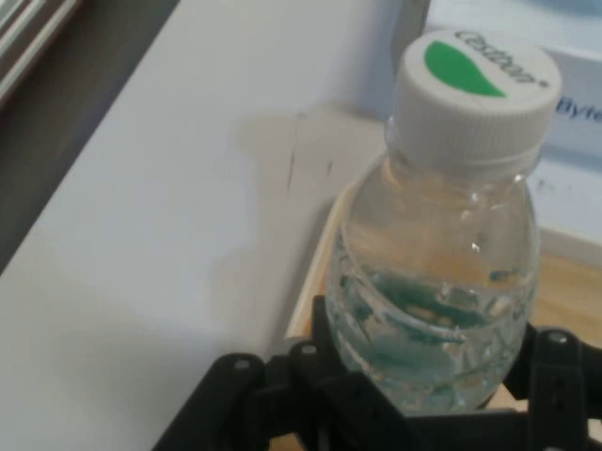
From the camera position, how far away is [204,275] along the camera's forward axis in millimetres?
319

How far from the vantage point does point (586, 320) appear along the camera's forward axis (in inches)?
12.18

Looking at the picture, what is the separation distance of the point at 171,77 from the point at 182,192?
0.295 ft

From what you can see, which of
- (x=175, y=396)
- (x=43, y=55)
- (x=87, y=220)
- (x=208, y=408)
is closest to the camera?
(x=208, y=408)

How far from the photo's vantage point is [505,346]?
0.478 feet

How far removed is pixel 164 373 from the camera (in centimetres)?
29.3

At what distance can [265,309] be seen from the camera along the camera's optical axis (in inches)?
12.21

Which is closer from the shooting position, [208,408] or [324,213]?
[208,408]

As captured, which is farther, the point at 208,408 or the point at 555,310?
the point at 555,310

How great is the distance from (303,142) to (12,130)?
0.624 ft

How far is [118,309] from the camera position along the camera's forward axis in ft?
1.013

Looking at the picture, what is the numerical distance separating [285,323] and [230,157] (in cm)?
11.4

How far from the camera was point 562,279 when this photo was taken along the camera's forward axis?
320 mm

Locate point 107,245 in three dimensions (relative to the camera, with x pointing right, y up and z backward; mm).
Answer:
(-111, -12, -327)

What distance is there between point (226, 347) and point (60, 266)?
10.5 centimetres

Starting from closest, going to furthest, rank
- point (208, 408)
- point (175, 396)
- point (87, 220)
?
point (208, 408) → point (175, 396) → point (87, 220)

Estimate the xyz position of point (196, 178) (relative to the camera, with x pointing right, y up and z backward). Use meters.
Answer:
(-0.065, 0.029, -0.348)

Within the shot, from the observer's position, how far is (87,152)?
0.355 m

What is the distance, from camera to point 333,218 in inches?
12.76

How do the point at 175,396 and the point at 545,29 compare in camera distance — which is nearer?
the point at 175,396

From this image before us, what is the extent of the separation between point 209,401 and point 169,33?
0.339m

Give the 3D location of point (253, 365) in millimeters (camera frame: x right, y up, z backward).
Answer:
(-11, -33, -133)

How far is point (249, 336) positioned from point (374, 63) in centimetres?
20.9
